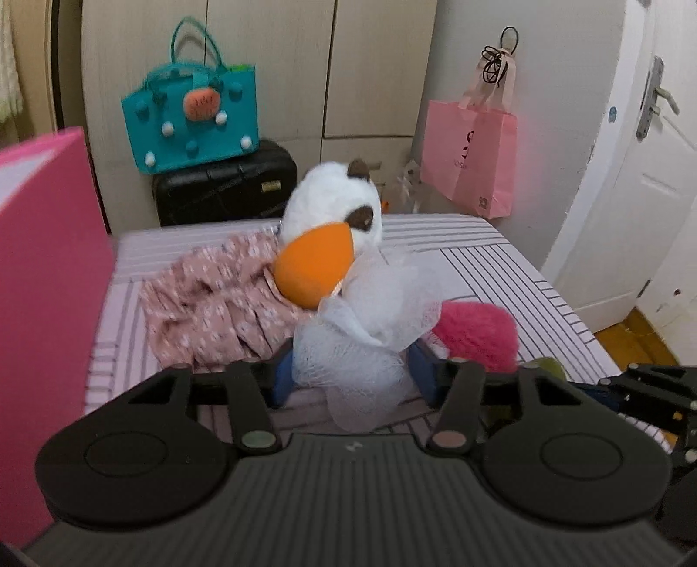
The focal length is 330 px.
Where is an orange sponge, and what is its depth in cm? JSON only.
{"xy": [316, 261], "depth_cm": 16.7}
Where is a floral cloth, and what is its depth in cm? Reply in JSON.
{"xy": [214, 309], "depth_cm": 14.3}
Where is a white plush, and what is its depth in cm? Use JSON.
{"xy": [325, 197], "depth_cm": 19.8}
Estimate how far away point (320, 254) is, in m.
0.169
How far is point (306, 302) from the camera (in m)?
0.169
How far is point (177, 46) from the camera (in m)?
0.595
